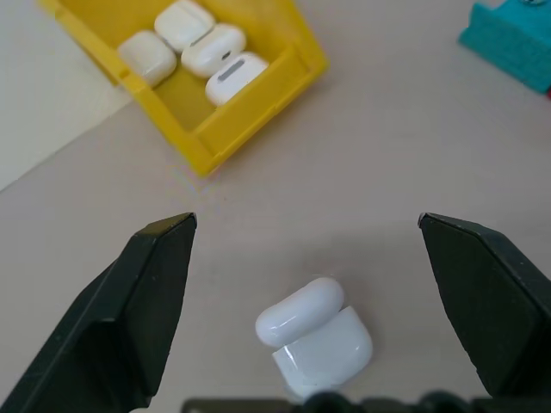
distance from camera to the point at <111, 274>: 65mm
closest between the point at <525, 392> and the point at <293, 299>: the point at <525, 392>
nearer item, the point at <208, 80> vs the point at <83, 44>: the point at <83, 44>
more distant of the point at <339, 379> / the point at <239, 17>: the point at <239, 17>
